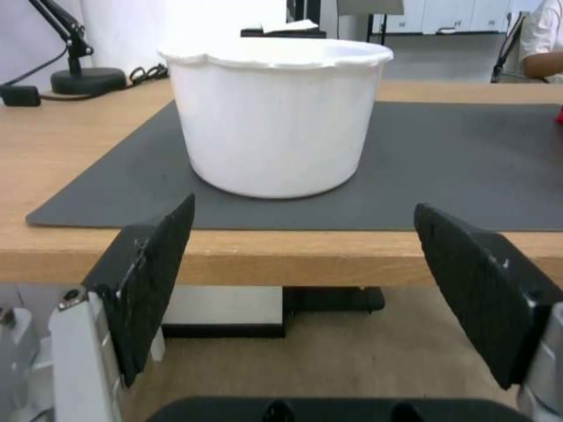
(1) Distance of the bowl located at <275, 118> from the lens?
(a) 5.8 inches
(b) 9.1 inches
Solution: (b) 9.1 inches
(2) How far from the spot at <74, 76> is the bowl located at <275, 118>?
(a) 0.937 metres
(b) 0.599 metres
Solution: (b) 0.599 metres
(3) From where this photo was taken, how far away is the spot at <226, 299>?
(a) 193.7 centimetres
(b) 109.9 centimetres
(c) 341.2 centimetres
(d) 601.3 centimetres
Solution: (b) 109.9 centimetres
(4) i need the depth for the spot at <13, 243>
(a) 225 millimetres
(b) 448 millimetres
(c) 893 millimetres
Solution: (a) 225 millimetres
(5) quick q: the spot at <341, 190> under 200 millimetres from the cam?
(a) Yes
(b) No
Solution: (b) No
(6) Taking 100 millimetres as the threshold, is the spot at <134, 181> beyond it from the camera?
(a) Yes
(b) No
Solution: (a) Yes
